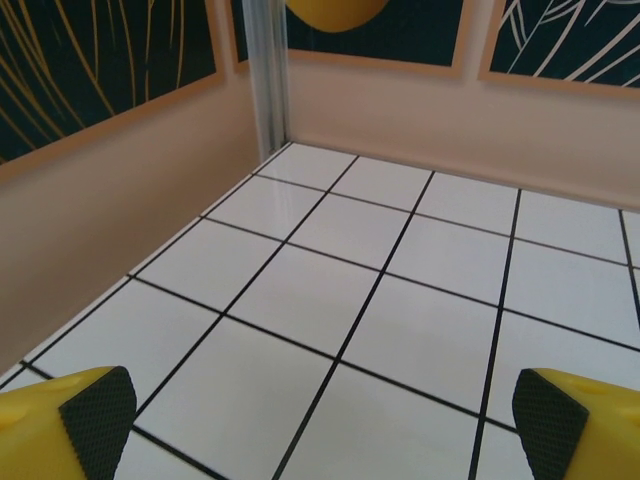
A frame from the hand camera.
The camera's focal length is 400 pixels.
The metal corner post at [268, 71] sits 21 inches from the camera.
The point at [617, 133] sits 16 inches from the camera.
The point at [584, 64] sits 16 inches from the camera.
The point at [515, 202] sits 17 inches from the camera.
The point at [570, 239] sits 15 inches from the camera.
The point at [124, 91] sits 14 inches from the camera.
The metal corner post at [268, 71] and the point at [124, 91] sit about 9 inches from each other.
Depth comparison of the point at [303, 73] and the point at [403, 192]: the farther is the point at [303, 73].
